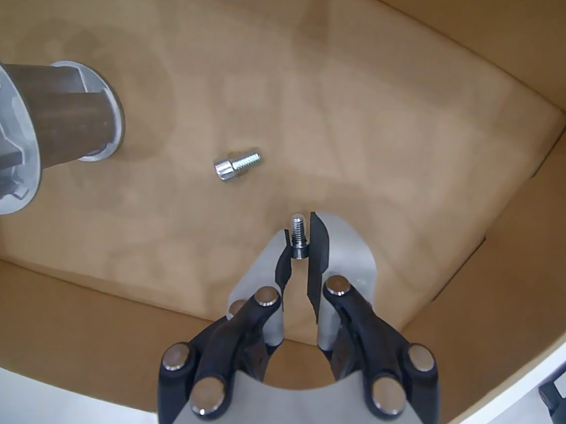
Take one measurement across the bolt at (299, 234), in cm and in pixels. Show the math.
Real span: about 2.3 cm
Edges: (299, 214), (299, 259)
Span in pixels = 259 - 214 = 45 px
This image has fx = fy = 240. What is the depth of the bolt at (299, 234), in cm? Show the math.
Distance = focal length * real span / span in pixels = 240 * 2.3 / 45 = 12.3 cm
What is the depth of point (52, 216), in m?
0.143
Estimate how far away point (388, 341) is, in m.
0.071
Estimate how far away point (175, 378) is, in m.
0.063
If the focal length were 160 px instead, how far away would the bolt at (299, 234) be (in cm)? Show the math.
Distance = focal length * real span / span in pixels = 160 * 2.3 / 45 = 8.2 cm
